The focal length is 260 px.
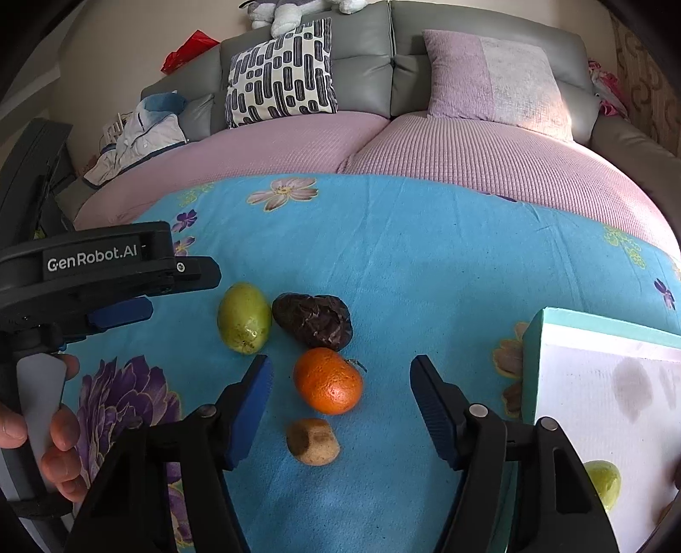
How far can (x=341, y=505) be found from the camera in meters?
0.087

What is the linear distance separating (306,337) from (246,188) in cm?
26.4

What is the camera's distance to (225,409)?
0.071m

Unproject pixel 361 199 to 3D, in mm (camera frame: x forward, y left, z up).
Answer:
(261, -21, 79)

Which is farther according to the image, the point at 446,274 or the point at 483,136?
the point at 483,136

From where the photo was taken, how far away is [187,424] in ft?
0.199

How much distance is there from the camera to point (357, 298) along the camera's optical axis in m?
0.175

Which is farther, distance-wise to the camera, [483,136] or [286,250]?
[483,136]

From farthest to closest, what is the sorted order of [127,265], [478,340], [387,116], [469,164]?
[387,116]
[469,164]
[478,340]
[127,265]

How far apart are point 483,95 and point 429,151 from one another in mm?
333

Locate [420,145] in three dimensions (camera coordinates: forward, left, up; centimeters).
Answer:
(38.1, -13.3, 21.9)

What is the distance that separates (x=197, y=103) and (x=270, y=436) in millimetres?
1348

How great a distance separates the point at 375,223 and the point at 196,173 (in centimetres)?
46.7

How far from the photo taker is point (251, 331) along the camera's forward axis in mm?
145

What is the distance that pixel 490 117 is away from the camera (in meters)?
0.469

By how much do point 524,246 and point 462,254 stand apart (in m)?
0.066

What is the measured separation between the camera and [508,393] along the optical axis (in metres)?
0.113

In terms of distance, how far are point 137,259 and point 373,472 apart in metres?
0.137

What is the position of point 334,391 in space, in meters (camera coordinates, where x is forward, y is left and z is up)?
(0.110, 0.003, -0.052)

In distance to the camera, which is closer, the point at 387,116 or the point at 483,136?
the point at 483,136

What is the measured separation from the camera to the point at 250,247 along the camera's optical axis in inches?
9.08

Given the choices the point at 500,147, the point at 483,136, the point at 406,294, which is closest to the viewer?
the point at 406,294

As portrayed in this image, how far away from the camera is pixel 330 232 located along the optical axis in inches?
9.03
